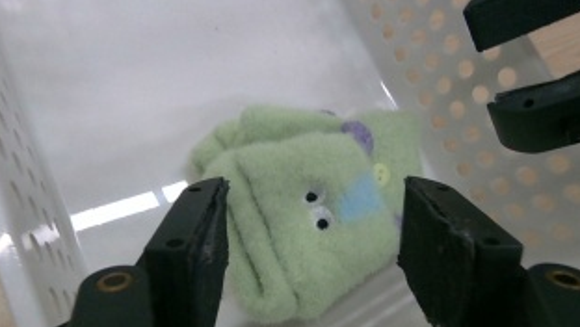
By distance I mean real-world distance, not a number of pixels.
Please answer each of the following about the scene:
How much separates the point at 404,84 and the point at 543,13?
0.307 ft

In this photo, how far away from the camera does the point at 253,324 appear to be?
17.8 cm

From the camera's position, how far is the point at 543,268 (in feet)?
0.23

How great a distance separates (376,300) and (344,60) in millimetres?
142

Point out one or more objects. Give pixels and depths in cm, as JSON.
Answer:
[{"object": "sock", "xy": [309, 225], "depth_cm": 15.4}]

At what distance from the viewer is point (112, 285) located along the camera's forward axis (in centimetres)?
6.6

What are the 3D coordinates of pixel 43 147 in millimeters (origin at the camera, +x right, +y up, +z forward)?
(-108, 7, 176)

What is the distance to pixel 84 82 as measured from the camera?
0.19m

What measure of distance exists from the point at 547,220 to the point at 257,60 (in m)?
0.17

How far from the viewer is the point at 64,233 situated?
160 mm

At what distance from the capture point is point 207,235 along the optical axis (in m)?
0.08

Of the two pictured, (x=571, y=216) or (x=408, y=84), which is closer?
(x=571, y=216)

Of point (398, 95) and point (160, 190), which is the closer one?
point (160, 190)

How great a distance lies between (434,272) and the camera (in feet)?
0.28

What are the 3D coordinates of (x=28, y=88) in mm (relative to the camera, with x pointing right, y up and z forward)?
(-119, 34, 182)

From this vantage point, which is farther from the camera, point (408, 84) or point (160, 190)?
point (408, 84)

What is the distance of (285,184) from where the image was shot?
0.490 ft

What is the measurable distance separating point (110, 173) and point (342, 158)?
0.343 ft
